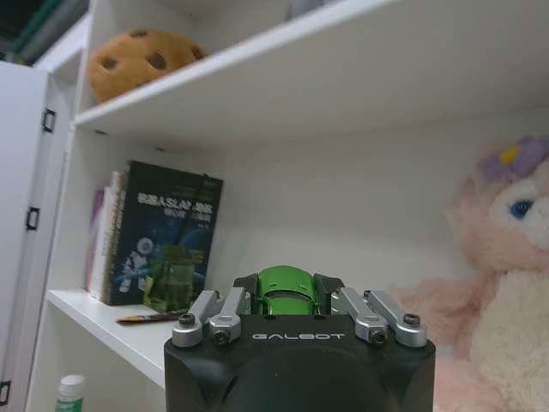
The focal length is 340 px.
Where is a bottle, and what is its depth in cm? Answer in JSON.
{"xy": [71, 385], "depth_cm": 58.4}
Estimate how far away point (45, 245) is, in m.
1.827
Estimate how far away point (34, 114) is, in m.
1.759
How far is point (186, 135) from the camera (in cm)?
64.1
